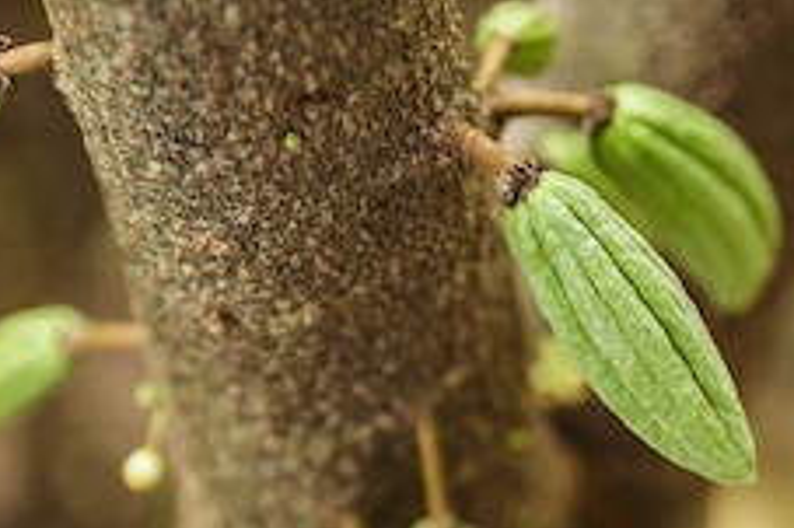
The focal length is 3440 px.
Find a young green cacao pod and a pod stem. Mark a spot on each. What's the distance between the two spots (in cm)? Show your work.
Young green cacao pod: at (627, 326), depth ≈ 53.6 cm
Pod stem: at (547, 106), depth ≈ 58.3 cm
Offset across the image ≈ 3.9 cm
Depth offset = 58.3 − 53.6 = 4.7 cm
Straight-line distance = √(offset across the image² + depth offset²) = √(3.9² + 4.7²) = 6.1 cm
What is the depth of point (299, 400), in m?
0.597
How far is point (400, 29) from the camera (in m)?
0.540
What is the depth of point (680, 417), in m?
0.538
